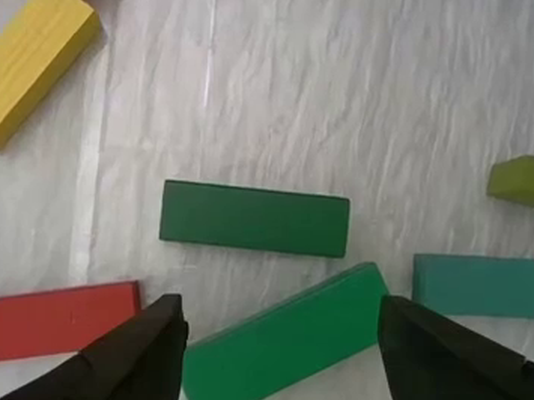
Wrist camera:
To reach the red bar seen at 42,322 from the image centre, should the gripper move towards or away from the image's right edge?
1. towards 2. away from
2. away from
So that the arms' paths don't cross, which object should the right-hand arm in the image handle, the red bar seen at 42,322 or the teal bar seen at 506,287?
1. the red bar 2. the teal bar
2. the teal bar
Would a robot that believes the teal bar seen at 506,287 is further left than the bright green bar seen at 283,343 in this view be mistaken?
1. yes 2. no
1. yes
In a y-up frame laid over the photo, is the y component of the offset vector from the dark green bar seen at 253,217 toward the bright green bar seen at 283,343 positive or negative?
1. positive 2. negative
2. negative
